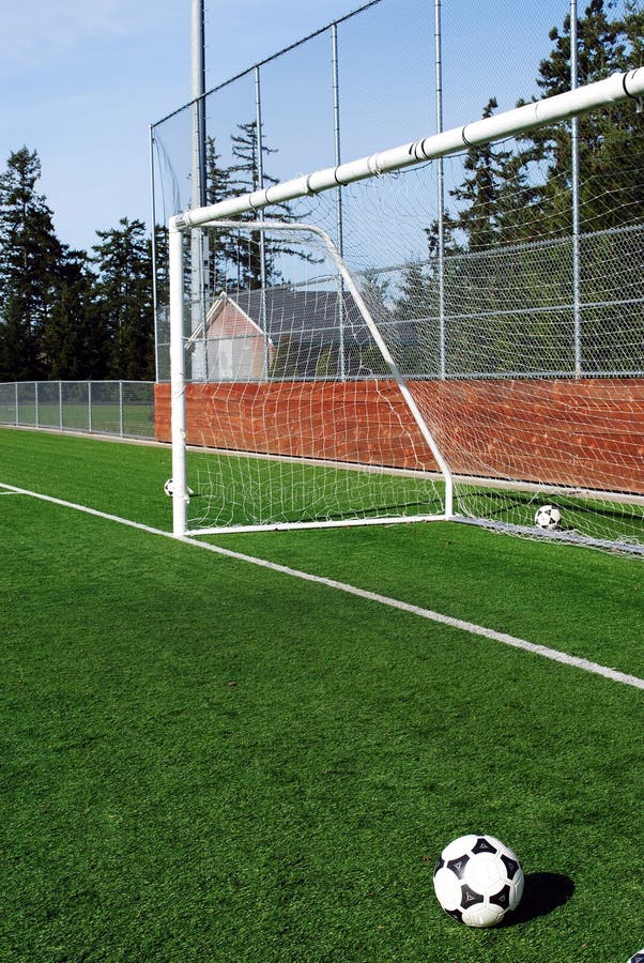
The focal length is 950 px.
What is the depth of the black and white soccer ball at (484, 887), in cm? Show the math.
Edge pixels: (478, 834), (478, 928)
Physical size ≈ 24.4 cm
Apparent size = 928 − 834 = 94 px
Depth = focal length × physical size ÷ apparent size = 950 × 24.4 ÷ 94 = 246.6 cm
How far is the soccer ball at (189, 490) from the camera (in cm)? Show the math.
Edge pixels: (164, 482), (193, 497)
Physical size ≈ 37.5 cm
Apparent size = √((193 − 164)² + (497 − 482)²) = 33 px
Depth = focal length × physical size ÷ apparent size = 950 × 37.5 ÷ 33 = 1079.5 cm
